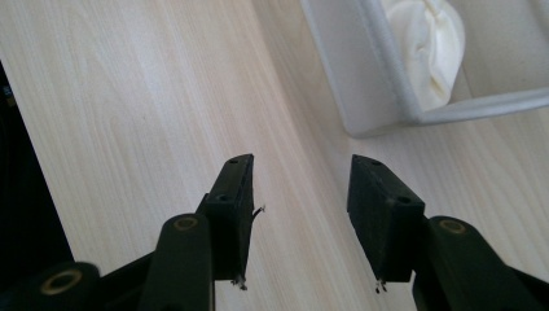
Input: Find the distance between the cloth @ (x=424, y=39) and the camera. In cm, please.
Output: 17.0
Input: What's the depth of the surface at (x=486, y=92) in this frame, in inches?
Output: 8.0
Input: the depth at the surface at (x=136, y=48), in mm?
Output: 228
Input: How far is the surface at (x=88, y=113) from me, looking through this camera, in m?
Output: 0.229
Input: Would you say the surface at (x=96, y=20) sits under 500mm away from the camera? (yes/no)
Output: yes
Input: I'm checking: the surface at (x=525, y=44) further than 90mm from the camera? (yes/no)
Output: yes
